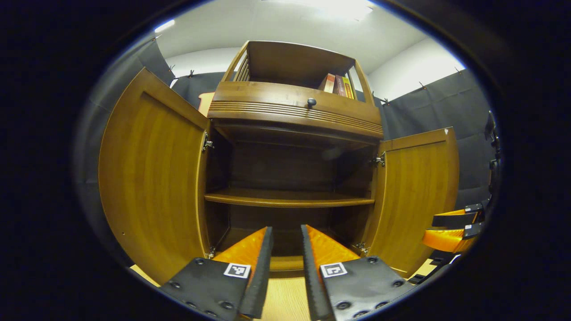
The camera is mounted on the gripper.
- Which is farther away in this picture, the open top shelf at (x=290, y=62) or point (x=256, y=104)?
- The open top shelf at (x=290, y=62).
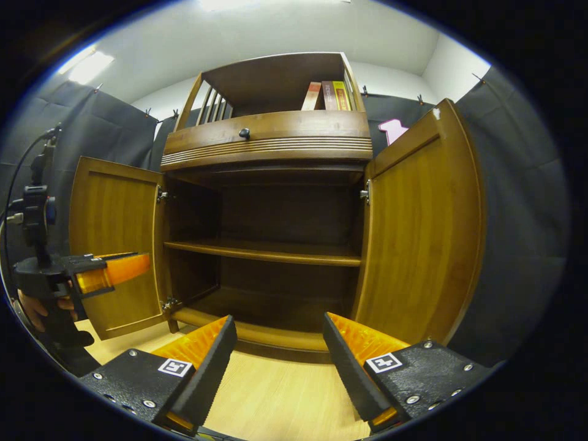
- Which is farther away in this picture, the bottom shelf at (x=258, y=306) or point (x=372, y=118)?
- Point (x=372, y=118).
